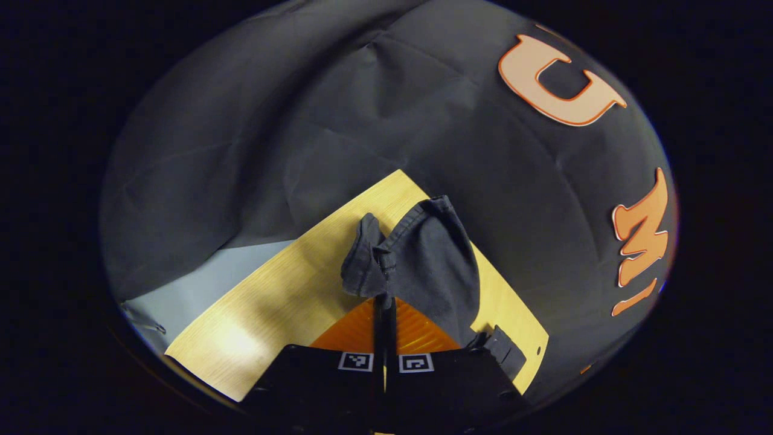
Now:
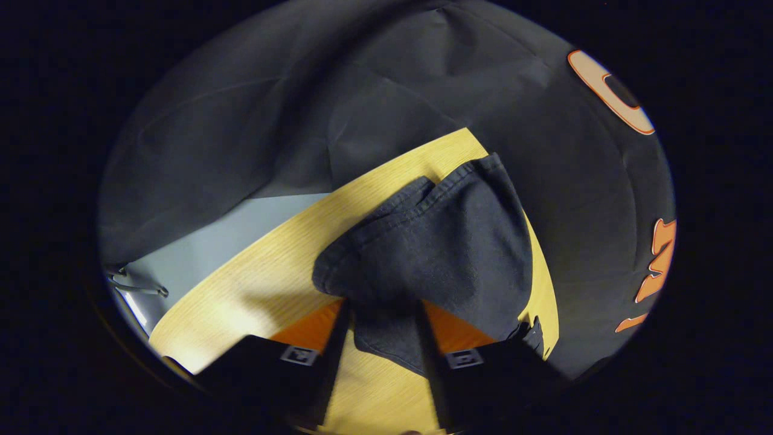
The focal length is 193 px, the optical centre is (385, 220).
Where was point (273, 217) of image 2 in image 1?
[247, 265]
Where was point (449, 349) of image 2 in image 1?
on the gripper
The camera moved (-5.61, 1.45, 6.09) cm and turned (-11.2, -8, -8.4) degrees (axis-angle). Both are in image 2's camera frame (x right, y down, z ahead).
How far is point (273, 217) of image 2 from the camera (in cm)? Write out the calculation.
Same point in image 1: (247, 265)
Lens distortion: too large to triangulate
Estimated depth: about 93.5 cm
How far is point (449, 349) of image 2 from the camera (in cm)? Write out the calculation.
Same point in image 1: it moves with the camera, so can't triangulate
Estimated depth: about 6.5 cm
